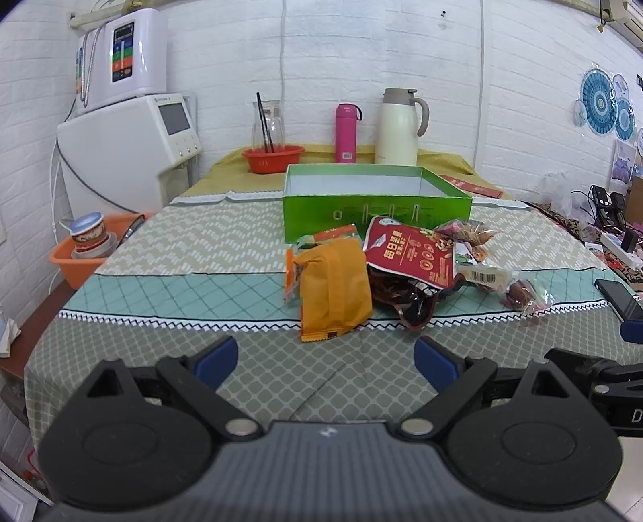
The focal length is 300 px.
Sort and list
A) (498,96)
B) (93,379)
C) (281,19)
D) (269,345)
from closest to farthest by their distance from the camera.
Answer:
(93,379) → (269,345) → (281,19) → (498,96)

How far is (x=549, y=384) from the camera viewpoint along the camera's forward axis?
6.9 centimetres

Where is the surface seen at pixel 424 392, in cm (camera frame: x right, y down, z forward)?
(6.8, 9.2, 19.9)

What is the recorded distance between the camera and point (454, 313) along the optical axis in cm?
28.4

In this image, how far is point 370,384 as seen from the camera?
0.208 metres

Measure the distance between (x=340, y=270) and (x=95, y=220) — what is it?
0.698 meters

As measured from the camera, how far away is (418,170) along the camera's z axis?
57.5 cm

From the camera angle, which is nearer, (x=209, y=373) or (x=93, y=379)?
(x=93, y=379)

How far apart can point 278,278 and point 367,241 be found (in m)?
0.112

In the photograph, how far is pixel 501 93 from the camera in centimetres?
79.3

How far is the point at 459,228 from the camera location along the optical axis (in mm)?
357

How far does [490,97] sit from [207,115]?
95.3cm

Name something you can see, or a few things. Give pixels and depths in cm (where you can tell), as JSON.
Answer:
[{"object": "phone", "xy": [620, 299]}, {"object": "orange packet", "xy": [335, 290], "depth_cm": 25.3}, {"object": "red packet", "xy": [414, 250], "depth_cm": 31.5}, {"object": "dark snack bag", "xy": [406, 297], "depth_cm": 28.3}]

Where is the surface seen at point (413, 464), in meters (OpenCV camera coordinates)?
(0.016, 0.038, 0.047)

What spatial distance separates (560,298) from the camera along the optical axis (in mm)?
295

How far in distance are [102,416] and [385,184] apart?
594 millimetres

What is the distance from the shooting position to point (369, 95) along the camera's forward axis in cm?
82.0

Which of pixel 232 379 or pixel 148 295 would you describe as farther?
pixel 148 295
